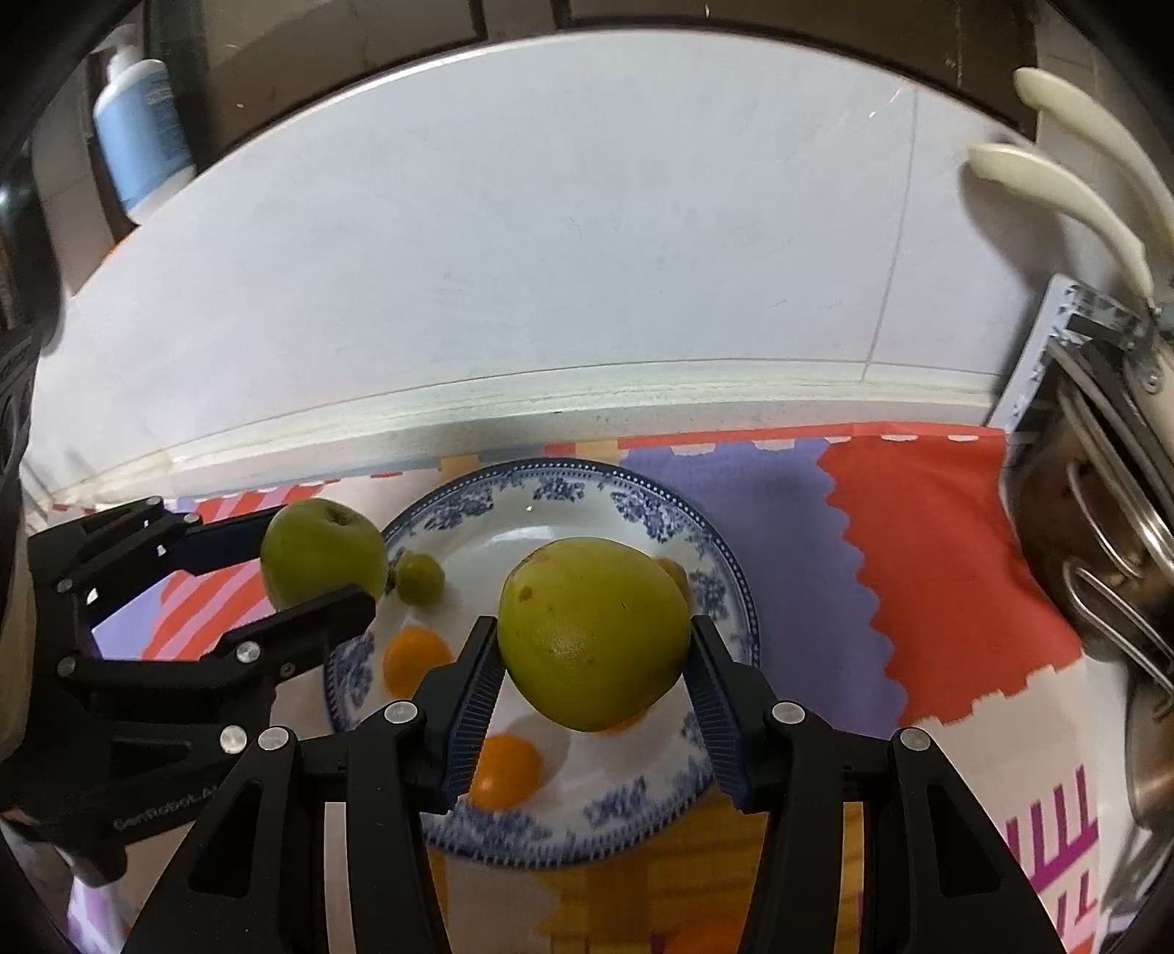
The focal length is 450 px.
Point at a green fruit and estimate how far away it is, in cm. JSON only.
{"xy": [593, 624], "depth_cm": 9.6}
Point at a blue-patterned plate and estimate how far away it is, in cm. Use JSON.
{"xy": [613, 789], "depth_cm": 16.1}
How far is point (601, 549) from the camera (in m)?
0.11
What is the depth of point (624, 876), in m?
0.14
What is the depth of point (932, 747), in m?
0.06
